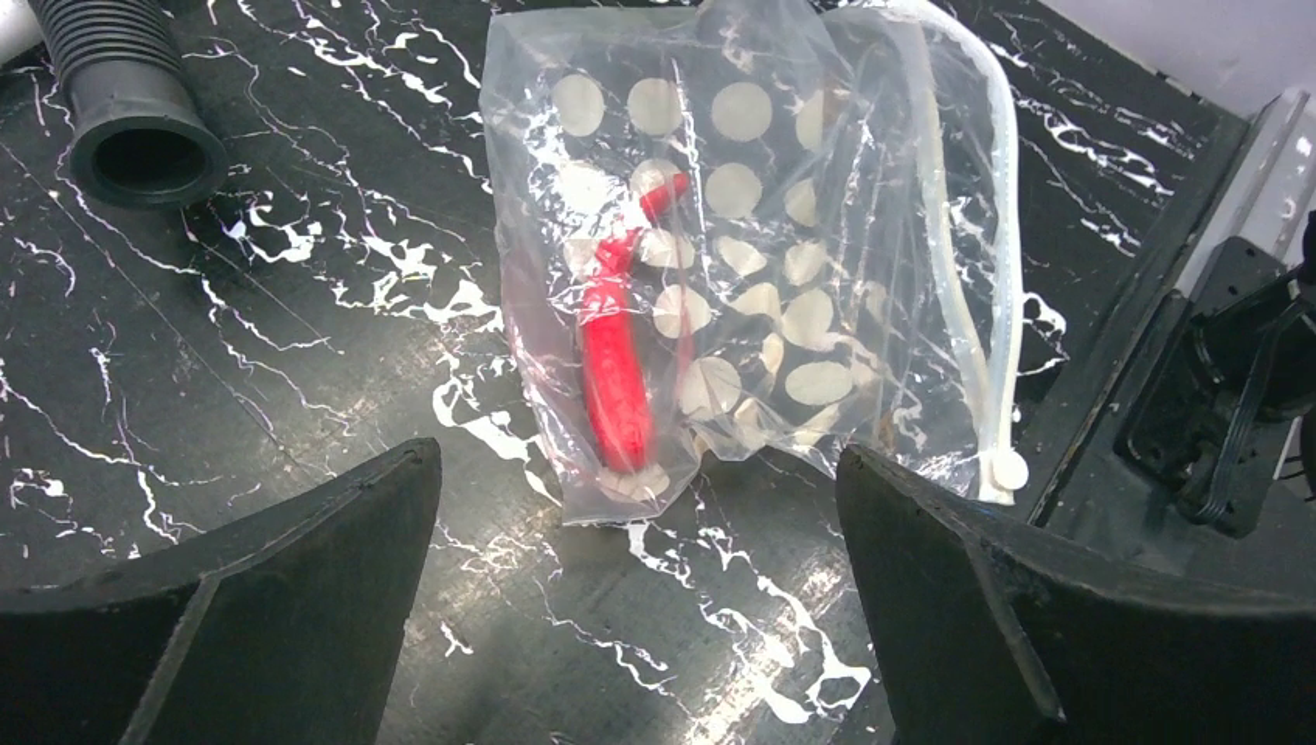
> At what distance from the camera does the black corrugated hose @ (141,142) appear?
27.6 centimeters
